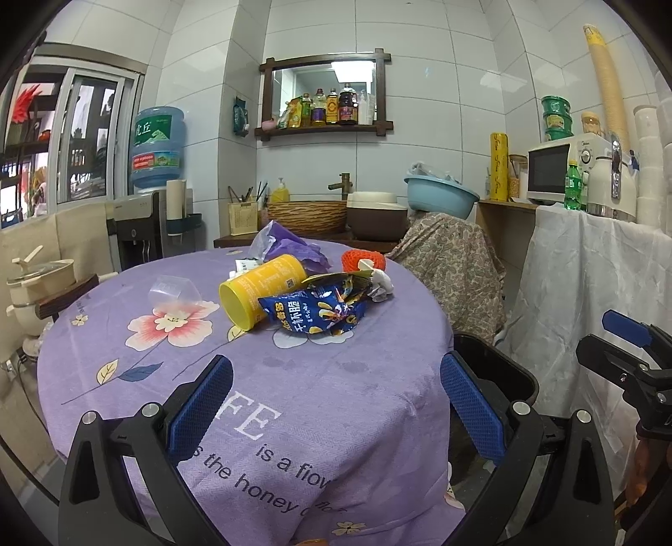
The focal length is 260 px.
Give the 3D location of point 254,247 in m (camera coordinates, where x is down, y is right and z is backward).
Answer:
(-0.062, -0.148, -0.444)

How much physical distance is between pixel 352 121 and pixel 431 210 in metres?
0.628

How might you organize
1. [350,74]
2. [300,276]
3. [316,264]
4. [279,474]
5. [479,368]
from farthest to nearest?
[350,74] > [479,368] > [316,264] > [300,276] > [279,474]

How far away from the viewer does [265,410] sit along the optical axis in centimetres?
19.8

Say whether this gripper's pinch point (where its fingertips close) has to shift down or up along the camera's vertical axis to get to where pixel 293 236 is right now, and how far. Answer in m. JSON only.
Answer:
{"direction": "up", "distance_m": 0.116}

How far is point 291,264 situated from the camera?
0.356 m

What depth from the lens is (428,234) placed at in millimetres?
912

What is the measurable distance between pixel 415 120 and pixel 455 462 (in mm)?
1492

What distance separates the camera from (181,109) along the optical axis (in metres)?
0.920

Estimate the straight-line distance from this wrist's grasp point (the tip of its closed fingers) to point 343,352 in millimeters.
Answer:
164

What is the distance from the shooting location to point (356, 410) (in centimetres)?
20.3

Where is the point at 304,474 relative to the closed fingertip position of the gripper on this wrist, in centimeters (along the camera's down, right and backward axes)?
(10.0, -2.3, -1.3)

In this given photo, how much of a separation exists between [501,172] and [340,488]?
4.437ft

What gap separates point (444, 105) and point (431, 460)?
1.563m

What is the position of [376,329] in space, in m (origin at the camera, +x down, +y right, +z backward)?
(0.064, 0.052, -0.337)

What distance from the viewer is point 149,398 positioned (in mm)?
183

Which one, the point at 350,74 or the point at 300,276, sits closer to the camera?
the point at 300,276

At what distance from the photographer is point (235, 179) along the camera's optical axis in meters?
1.174

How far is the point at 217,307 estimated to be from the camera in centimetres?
38.7

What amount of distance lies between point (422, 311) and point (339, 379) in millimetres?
206

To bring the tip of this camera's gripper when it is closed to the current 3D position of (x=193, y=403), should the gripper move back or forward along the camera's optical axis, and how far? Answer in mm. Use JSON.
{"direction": "back", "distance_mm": 57}

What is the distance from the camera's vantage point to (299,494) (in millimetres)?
133

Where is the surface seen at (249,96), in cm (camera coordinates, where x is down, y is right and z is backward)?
(-105.1, -49.6, -112.2)

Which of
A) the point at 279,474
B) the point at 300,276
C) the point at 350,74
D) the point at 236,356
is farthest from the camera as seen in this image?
the point at 350,74

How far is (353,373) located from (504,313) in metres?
1.034

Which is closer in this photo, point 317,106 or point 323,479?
point 323,479
